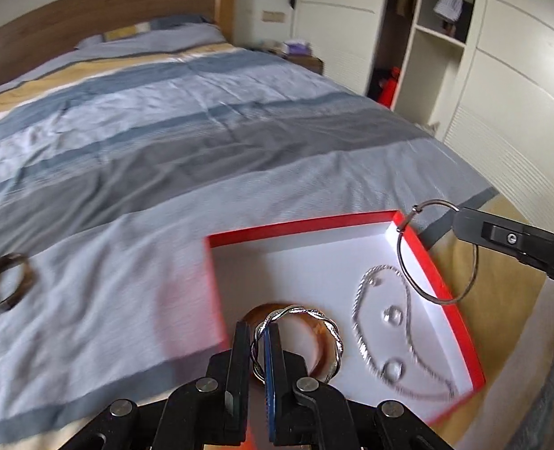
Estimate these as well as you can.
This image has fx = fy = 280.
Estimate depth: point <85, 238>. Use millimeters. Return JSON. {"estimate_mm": 255}
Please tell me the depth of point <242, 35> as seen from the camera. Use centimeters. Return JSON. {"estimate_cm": 155.8}
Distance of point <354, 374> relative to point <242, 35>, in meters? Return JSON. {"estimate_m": 1.999}
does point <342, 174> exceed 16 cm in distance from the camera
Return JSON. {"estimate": true}
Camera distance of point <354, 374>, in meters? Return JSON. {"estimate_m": 0.196}
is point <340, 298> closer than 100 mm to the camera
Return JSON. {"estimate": false}
